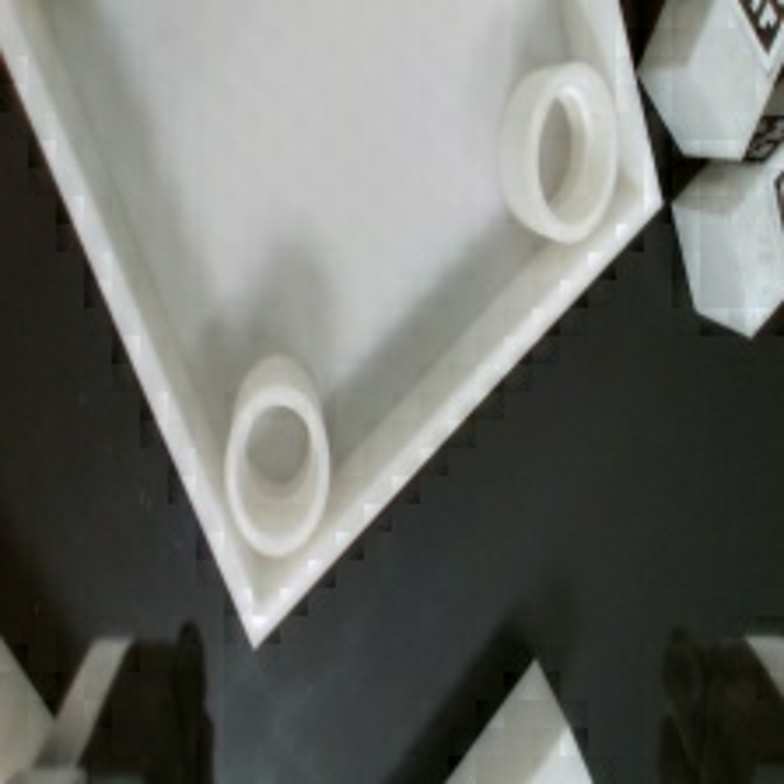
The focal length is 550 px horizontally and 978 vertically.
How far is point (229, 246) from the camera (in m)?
0.19
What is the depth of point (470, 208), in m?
0.21
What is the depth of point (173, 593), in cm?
20.3
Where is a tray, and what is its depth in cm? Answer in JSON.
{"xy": [386, 211], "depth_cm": 20.0}
